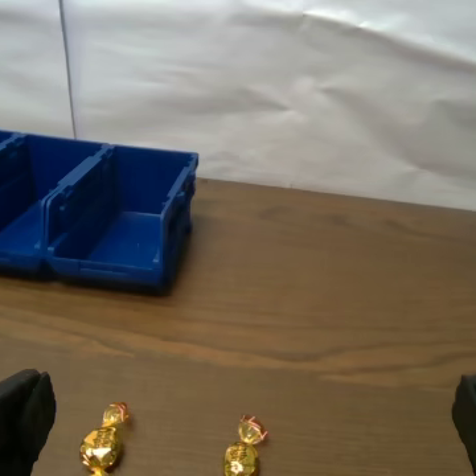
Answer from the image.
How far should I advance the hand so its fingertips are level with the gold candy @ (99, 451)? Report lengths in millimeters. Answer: That'd be 84 millimeters.
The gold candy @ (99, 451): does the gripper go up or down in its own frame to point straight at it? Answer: For pointing at the gold candy @ (99, 451), the required vertical shift in the gripper's frame is down.
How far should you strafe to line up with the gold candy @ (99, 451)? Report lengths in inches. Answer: Roughly 3.6 inches to the left for the gold candy @ (99, 451).
